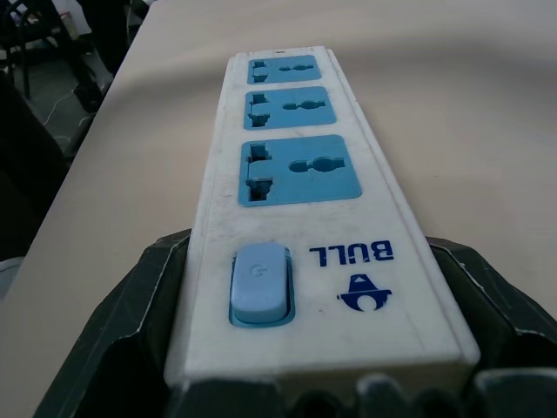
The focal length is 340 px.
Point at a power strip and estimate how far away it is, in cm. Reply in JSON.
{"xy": [306, 230], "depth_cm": 7.8}
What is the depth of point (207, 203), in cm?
8.9
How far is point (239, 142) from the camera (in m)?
0.11
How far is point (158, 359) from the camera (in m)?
0.06
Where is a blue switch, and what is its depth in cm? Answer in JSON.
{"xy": [259, 276], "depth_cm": 6.6}
